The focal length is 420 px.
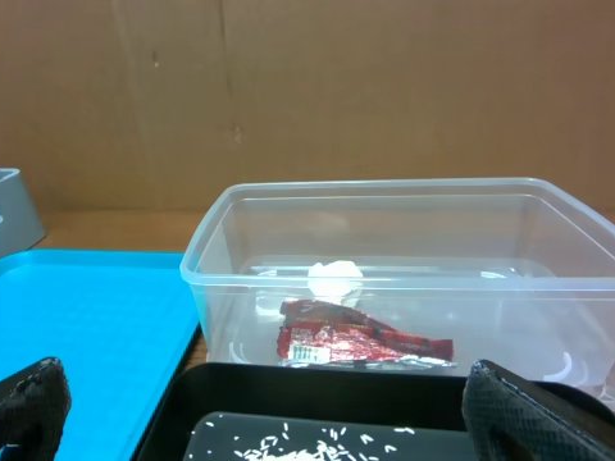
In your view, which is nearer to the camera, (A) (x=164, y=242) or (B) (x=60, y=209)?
(A) (x=164, y=242)

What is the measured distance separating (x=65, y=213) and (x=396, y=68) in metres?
0.561

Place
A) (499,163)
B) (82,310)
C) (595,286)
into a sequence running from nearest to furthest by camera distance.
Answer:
(595,286)
(82,310)
(499,163)

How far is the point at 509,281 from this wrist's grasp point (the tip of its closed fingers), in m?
0.222

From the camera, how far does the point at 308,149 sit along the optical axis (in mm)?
596

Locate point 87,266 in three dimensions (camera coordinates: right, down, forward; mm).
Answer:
(-275, 46, 494)

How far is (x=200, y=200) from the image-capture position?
2.114ft

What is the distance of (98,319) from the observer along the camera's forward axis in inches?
15.77

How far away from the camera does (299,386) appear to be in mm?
288

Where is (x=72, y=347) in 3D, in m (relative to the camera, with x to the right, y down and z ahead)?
(-0.218, 0.109, 0.364)

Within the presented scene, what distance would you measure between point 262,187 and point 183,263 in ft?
0.525

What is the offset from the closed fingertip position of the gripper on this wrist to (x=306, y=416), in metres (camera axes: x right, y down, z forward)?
(0.009, 0.097, 0.201)

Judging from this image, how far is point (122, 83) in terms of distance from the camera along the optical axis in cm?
56.8

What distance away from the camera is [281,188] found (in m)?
0.432

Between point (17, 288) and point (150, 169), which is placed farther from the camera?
point (150, 169)

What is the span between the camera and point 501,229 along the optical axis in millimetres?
445

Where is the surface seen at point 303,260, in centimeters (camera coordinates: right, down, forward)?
(-0.7, 3.4, 47.5)

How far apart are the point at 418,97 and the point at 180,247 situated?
0.369 meters

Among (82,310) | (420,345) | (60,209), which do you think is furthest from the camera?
(60,209)

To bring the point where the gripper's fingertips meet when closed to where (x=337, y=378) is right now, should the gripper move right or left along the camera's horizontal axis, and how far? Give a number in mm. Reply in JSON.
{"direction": "right", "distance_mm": 30}

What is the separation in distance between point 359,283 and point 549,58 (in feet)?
1.430

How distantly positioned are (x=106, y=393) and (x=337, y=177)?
1.361 feet

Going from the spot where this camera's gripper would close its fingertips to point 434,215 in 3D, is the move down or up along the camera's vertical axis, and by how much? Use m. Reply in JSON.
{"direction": "up", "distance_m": 0.050}

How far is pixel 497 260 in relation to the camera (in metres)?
0.461

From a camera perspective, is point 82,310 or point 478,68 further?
point 478,68

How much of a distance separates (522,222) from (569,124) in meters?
0.215

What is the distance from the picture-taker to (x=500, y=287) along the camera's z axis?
0.884ft
